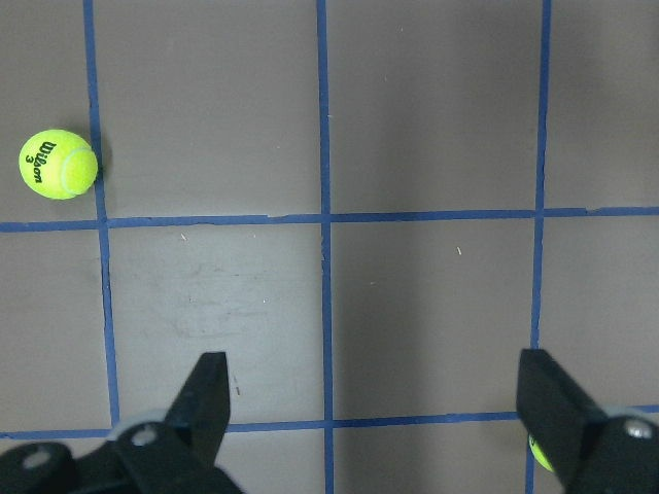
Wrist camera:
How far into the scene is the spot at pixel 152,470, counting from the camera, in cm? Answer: 8.7 cm
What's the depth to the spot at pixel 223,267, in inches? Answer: 20.6 in
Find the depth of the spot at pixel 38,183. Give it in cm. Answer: 44.8 cm
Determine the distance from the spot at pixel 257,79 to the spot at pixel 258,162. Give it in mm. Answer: 85 mm
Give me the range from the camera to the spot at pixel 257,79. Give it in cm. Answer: 50.4 cm
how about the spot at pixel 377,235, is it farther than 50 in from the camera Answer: No
